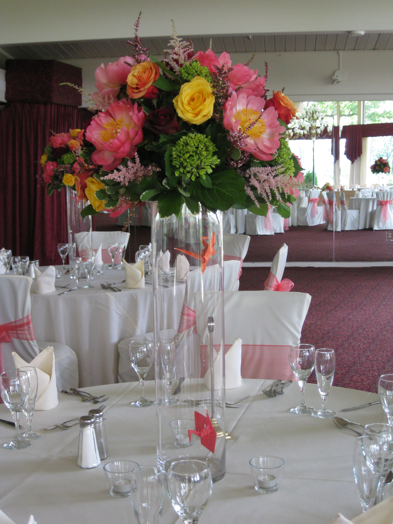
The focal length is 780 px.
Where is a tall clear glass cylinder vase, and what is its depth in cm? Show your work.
Location: (189, 338)
Endpoints: (185, 206), (214, 481)
Size in the image = sqrt((214 - 185)**2 + (481 - 206)**2) = 277 px
Real size ~ 55.7 cm
Distance from the camera = focal length * real size / size in the image = 780 * 55.7 / 277 = 156.8 cm
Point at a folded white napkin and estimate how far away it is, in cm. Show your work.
Location: (43, 378)
Endpoints: (37, 355), (51, 409)
Size in the image = sqrt((51 - 37)**2 + (409 - 355)**2) = 56 px
Real size ~ 13.9 cm
Distance from the camera = focal length * real size / size in the image = 780 * 13.9 / 56 = 193.6 cm
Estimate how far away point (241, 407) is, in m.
1.905
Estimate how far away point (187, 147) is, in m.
1.489
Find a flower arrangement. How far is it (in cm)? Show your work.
Location: (183, 137)
Endpoints: (55, 135), (286, 139)
Size in the image = sqrt((286 - 55)**2 + (139 - 135)**2) = 231 px
Real size ~ 46.2 cm
Distance from the camera = focal length * real size / size in the image = 780 * 46.2 / 231 = 156.0 cm
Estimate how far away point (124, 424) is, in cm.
182.5
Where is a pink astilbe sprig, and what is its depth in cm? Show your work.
Location: (131, 172)
Endpoints: (102, 178), (159, 167)
Size in the image = sqrt((159 - 102)**2 + (178 - 167)**2) = 58 px
Real size ~ 11.2 cm
Distance from the camera = focal length * real size / size in the image = 780 * 11.2 / 58 = 150.6 cm
